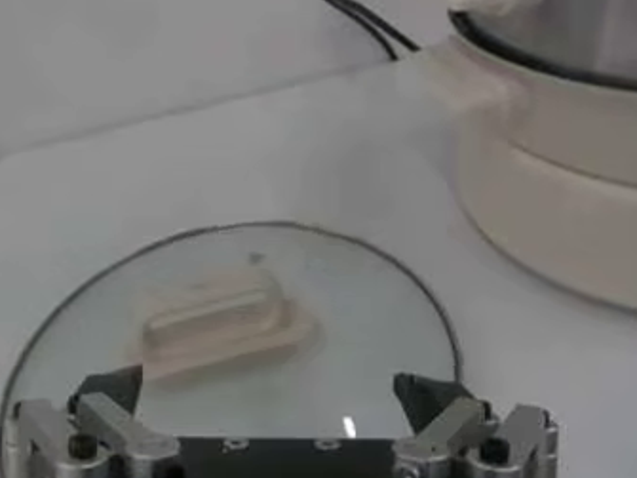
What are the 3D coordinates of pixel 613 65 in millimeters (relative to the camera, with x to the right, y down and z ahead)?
(136, -81, 312)

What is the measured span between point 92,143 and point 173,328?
338mm

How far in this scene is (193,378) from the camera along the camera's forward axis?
360mm

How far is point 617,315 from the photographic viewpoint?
386mm

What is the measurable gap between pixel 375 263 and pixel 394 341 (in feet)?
0.230

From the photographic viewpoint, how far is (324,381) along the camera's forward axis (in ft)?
1.163

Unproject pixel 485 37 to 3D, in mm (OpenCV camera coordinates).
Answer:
(90, -111, 360)

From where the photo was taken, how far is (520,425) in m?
0.176

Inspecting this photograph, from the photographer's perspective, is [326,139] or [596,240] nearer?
[596,240]

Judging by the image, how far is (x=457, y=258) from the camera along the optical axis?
43.5 centimetres

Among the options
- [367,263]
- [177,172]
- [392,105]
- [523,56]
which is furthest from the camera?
[392,105]

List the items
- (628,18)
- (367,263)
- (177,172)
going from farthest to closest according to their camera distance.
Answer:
(177,172) → (367,263) → (628,18)

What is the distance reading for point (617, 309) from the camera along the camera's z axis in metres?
0.389

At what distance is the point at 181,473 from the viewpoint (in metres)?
0.144

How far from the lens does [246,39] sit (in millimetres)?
622

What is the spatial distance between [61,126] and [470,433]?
1.820 ft

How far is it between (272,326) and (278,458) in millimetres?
198

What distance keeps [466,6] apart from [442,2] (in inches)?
0.59

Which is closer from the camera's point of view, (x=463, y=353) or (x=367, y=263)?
(x=463, y=353)

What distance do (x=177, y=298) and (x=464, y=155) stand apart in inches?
8.56

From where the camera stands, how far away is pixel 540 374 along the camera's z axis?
355mm

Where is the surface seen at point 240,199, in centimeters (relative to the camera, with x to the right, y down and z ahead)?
(-6.5, -3.2, 50.8)

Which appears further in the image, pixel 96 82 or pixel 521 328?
pixel 96 82
